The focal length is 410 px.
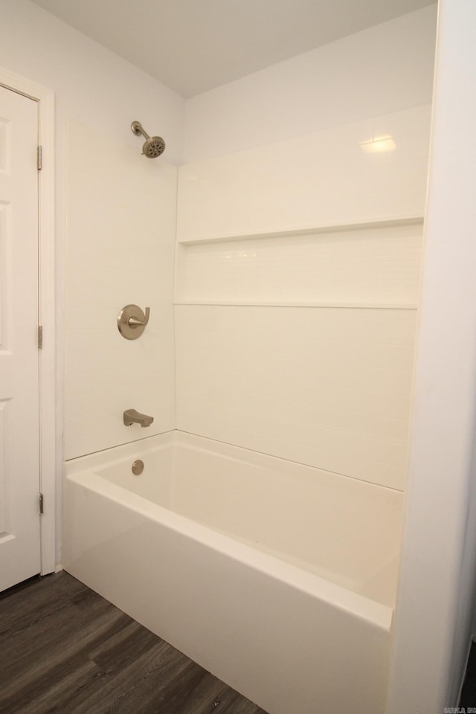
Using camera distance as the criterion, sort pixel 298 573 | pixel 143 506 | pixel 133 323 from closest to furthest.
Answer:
pixel 298 573 → pixel 143 506 → pixel 133 323

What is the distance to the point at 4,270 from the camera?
169 cm

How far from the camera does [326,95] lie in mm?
1924

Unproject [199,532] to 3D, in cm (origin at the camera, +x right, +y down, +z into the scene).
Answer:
(-14, 63, 146)

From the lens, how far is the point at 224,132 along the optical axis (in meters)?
2.28

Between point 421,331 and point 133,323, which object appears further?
point 133,323

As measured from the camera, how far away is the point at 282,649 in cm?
124

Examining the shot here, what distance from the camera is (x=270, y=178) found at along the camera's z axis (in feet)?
6.72

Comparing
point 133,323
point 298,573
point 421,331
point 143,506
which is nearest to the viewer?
point 421,331

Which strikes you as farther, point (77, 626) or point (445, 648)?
point (77, 626)

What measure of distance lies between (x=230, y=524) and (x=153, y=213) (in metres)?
1.76

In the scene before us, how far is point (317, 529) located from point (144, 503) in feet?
2.73

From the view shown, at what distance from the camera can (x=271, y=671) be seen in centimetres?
128

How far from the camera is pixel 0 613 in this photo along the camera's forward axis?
1.69 meters

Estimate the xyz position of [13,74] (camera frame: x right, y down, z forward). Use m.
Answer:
(-0.91, -1.15, 1.64)

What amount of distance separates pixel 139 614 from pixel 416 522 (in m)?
1.30

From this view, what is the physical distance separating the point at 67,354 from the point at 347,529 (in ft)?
5.04

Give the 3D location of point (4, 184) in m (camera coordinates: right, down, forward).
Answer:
(-0.96, -0.71, 1.66)

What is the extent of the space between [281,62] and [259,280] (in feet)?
3.57

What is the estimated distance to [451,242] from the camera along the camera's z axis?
84 cm

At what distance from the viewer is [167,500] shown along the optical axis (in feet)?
7.70

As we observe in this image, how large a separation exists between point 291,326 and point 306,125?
0.99m
